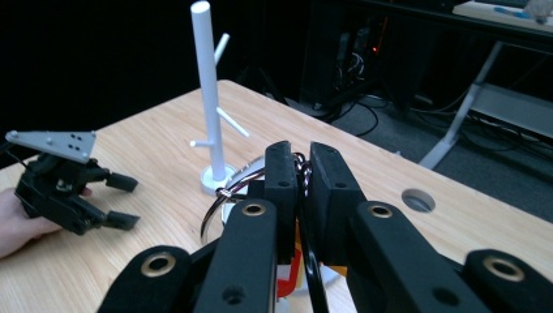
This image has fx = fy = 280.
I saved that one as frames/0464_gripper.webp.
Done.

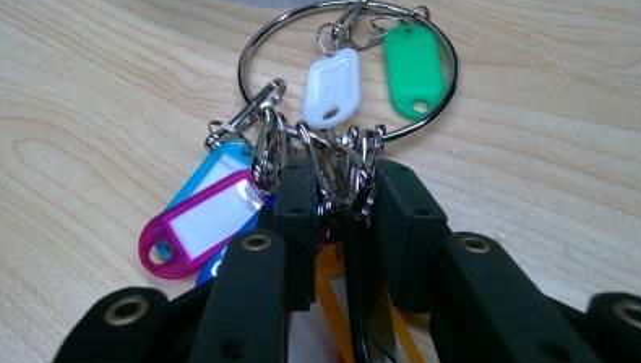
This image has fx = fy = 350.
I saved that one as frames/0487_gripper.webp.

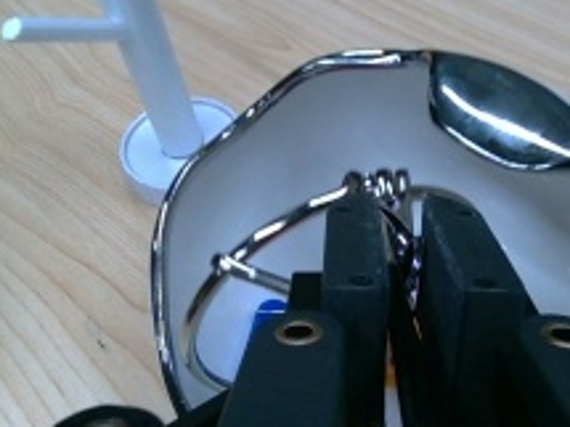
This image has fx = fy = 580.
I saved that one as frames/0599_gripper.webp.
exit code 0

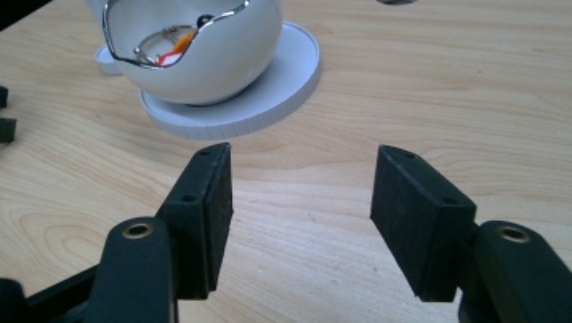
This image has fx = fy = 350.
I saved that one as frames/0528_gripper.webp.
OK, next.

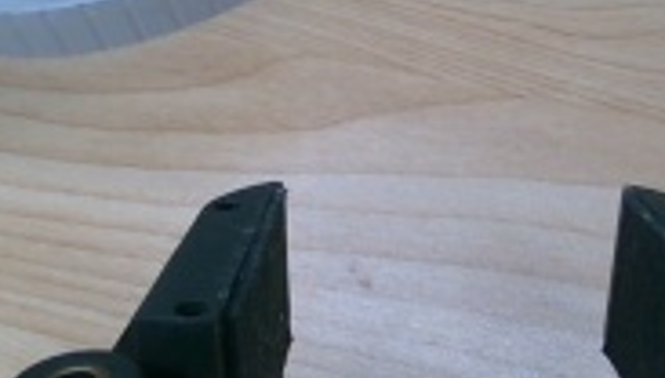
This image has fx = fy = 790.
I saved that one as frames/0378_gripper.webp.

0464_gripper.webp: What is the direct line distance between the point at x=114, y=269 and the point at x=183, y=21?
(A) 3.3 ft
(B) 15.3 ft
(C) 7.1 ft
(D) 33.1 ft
A
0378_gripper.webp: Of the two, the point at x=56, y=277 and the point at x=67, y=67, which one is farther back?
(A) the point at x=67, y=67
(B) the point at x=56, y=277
A
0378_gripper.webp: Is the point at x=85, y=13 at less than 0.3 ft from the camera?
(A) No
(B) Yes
A
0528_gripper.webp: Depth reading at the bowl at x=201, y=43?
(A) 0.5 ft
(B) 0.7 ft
B
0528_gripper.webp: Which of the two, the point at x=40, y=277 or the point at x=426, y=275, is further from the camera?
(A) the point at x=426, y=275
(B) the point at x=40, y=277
B
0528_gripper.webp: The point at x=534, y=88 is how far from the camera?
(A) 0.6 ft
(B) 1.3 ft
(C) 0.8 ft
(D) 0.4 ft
C
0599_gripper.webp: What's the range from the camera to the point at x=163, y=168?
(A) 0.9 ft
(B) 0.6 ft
A
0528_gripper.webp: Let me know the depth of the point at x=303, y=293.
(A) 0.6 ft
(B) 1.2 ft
A
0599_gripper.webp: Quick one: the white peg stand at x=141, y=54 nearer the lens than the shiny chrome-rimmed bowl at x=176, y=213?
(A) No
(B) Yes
A
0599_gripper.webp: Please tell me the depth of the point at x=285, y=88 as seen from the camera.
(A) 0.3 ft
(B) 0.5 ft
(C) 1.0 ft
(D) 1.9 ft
B
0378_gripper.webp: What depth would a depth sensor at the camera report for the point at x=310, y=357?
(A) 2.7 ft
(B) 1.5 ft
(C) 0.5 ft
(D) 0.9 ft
C
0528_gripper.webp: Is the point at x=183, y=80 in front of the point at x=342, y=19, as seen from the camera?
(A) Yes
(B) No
A
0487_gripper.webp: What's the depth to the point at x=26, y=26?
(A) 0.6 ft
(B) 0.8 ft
A
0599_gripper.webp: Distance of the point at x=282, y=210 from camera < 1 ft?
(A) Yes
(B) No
A
